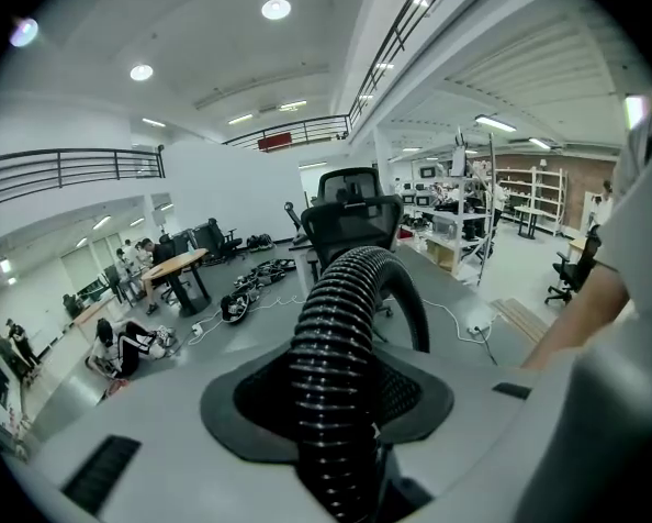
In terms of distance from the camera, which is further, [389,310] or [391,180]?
[391,180]

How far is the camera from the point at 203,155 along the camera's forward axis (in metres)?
3.35

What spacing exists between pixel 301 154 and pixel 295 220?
10.639ft

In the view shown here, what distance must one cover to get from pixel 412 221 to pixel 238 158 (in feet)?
14.31

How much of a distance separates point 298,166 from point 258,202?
1411mm

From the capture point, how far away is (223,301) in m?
1.76

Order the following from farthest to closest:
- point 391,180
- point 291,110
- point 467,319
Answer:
point 291,110 → point 391,180 → point 467,319

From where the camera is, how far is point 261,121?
6.30 meters

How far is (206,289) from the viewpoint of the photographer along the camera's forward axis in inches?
104.08

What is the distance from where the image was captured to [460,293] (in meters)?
1.51

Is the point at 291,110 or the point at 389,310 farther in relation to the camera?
the point at 291,110

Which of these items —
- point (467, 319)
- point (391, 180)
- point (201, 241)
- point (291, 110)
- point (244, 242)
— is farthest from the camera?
point (291, 110)

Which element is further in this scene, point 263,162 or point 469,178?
point 263,162

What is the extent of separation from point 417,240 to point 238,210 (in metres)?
4.50

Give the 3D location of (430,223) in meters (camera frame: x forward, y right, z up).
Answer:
(2.784, 1.968, 0.709)

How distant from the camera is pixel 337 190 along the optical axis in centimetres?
73.6

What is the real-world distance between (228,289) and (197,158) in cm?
381.3

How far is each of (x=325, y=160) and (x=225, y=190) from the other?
372.5 cm

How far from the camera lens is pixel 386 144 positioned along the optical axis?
2.89 m

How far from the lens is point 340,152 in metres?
5.04

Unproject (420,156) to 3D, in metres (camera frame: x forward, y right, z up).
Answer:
(2.227, 1.552, 1.708)

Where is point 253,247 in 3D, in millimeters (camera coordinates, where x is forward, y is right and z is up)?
(4243, -1967, 370)

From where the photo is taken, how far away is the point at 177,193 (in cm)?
354.8
